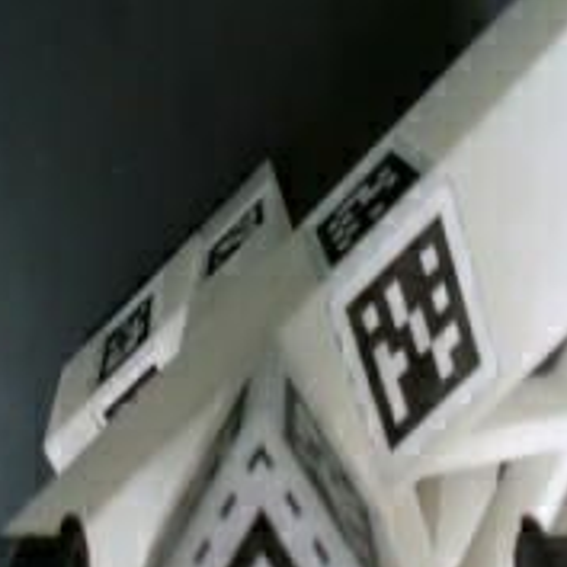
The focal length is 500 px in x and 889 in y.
What's the range from the camera to pixel <331, 84>? Tell me briefly.
Answer: Pixel <331, 84> appears at a camera distance of 186 millimeters.
Between the chair located at <389, 328> and pixel <43, 14>, which is nearer the lens? Answer in a sentence.
Answer: Between pixel <43, 14> and the chair located at <389, 328>, the one that comes first in depth is the chair located at <389, 328>.
For this image, determine the depth of pixel <510, 46>. Tell me briefly.
Answer: The distance from the camera to pixel <510, 46> is 102 millimeters.
